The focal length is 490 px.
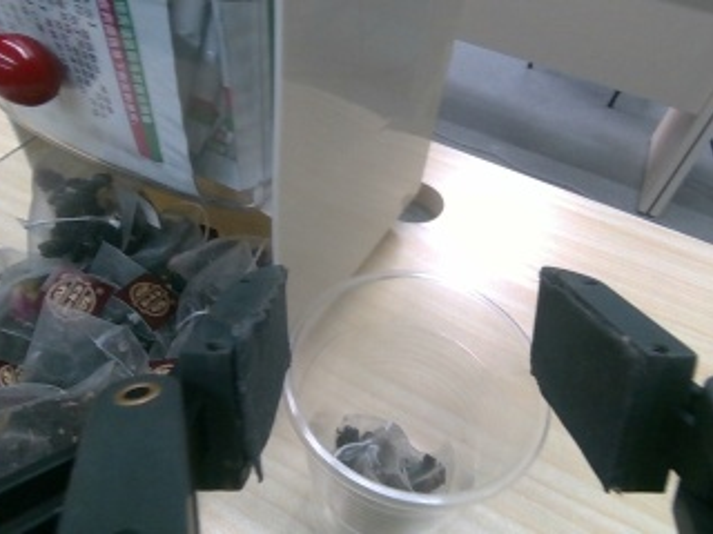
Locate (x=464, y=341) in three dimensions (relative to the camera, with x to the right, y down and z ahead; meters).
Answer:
(0.035, 0.024, 0.155)

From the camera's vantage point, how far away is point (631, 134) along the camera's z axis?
72.86 inches

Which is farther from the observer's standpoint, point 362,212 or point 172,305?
point 362,212

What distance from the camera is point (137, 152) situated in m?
0.141

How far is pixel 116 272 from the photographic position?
0.184m

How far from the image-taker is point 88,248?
0.186 metres

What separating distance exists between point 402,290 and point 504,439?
0.052 meters

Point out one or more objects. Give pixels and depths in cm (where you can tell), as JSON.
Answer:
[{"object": "white dispenser box", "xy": [342, 167], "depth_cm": 17.5}, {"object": "clear plastic cup", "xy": [420, 390]}]

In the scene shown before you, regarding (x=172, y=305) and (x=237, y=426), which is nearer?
(x=237, y=426)

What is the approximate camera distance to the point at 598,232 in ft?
1.087

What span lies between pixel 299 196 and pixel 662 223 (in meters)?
1.635

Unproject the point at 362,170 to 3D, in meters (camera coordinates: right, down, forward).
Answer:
(0.002, -0.039, 0.196)

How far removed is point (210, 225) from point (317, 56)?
0.093 m

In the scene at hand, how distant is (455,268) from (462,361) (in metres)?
0.139

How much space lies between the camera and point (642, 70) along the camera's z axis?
126.0 cm

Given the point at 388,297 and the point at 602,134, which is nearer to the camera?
the point at 388,297

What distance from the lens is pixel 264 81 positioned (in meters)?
0.125

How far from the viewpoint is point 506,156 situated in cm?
167.1
